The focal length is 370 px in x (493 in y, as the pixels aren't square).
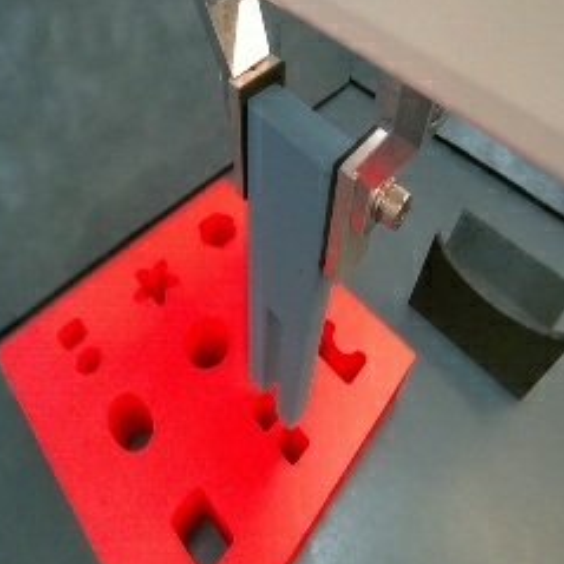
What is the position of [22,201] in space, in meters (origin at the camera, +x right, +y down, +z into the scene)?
(-0.240, -0.056, 0.334)

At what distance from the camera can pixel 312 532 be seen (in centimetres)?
26.6

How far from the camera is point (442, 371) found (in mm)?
343

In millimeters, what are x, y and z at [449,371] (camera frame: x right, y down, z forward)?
(155, 63, 344)

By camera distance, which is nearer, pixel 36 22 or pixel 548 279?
pixel 36 22

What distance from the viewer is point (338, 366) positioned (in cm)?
30.0

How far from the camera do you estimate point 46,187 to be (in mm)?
346

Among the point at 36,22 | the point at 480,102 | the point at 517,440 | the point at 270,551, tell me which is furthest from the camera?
the point at 36,22

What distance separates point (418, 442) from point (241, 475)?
157 millimetres

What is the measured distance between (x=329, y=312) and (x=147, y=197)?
230 mm

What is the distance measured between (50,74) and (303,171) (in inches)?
13.62

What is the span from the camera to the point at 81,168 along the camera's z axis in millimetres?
364

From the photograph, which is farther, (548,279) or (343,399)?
(548,279)

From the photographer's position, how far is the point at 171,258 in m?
0.323

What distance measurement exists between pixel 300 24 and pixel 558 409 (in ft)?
1.457

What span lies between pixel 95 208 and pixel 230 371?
0.210m

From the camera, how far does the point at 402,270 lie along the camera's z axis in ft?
1.328

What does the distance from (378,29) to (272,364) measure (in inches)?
6.32

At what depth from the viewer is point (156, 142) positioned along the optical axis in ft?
1.347

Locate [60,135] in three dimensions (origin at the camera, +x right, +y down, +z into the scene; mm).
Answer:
(-216, -107, 353)

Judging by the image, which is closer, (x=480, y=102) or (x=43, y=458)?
(x=480, y=102)

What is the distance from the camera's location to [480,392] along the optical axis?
33.5 cm

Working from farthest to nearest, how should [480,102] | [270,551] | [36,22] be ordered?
[36,22] > [270,551] > [480,102]
